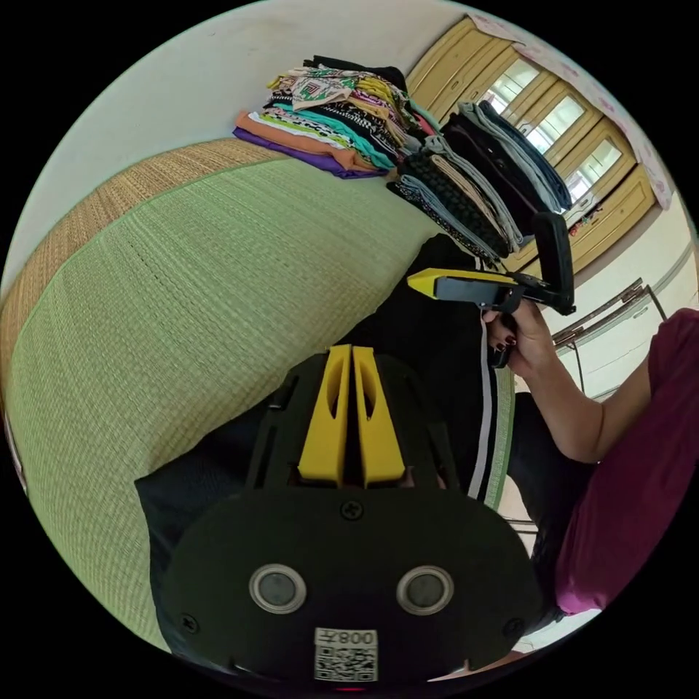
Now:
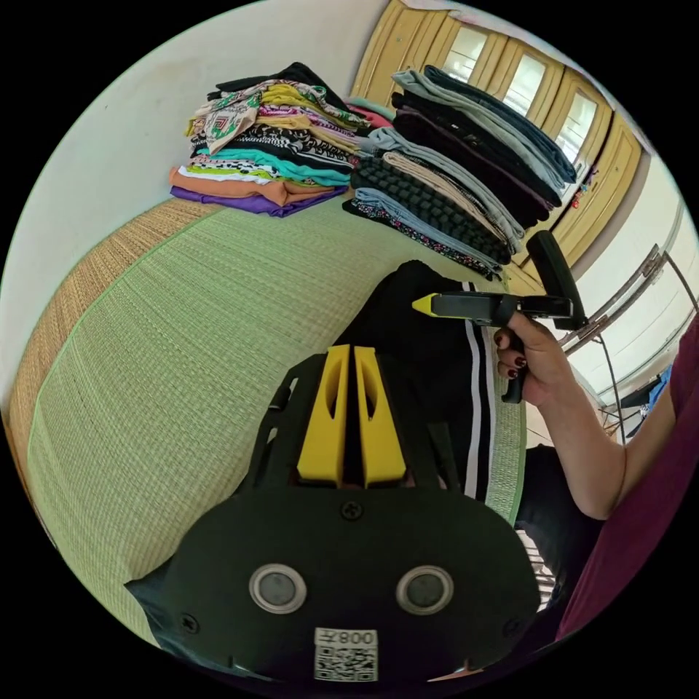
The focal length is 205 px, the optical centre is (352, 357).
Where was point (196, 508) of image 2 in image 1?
[297, 352]
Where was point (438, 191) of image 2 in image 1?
[465, 193]
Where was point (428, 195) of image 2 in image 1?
[457, 193]
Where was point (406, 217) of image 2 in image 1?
[436, 205]
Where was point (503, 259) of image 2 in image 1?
[503, 254]
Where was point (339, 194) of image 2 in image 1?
[381, 175]
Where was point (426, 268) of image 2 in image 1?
[451, 243]
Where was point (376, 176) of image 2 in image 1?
[421, 169]
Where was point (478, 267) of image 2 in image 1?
[483, 256]
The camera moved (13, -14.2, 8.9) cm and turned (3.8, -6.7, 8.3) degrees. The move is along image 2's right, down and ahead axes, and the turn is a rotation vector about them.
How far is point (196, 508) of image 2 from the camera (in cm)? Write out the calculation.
Same point in image 1: (297, 352)
Lens distortion: too large to triangulate
Depth by eye ≈ 14.2 cm
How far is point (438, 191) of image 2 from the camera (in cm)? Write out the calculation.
Same point in image 1: (465, 193)
Lens distortion: too large to triangulate
Depth by eye ≈ 37.8 cm
